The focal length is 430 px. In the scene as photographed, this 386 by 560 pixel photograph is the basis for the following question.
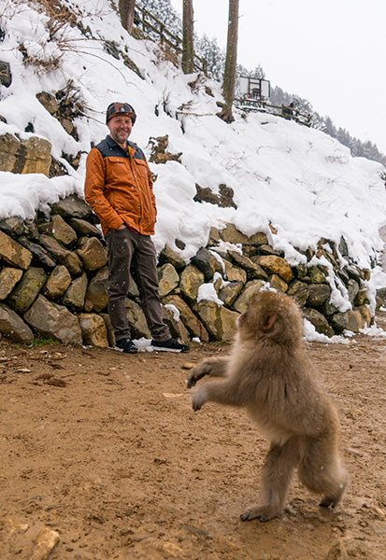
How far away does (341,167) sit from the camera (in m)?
14.3

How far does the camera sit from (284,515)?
2.12m

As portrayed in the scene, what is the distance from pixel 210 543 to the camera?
5.93ft

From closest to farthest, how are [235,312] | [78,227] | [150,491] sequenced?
[150,491], [78,227], [235,312]

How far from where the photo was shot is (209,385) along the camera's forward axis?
209 centimetres

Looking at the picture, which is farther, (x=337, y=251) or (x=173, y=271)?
(x=337, y=251)

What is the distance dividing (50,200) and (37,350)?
5.64ft

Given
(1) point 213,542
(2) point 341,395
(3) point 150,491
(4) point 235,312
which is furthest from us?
(4) point 235,312

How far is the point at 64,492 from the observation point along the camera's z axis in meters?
2.05

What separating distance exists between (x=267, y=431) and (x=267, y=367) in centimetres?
35

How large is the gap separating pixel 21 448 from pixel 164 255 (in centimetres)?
352

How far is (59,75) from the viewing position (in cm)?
657

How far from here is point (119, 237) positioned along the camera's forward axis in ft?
15.2

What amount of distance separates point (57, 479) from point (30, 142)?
4.19 m

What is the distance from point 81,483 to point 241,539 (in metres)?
0.83

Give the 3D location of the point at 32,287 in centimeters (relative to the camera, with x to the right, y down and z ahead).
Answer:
(-167, 7, 446)

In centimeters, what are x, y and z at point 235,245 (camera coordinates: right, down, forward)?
(66, -55, 669)

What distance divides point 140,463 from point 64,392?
1.20 meters

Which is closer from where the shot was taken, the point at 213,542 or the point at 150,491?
the point at 213,542

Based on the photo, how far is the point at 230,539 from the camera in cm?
188

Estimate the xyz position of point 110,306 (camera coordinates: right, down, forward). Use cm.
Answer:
(-90, 29, 470)

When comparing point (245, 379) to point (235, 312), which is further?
point (235, 312)

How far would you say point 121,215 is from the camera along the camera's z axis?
4699 millimetres
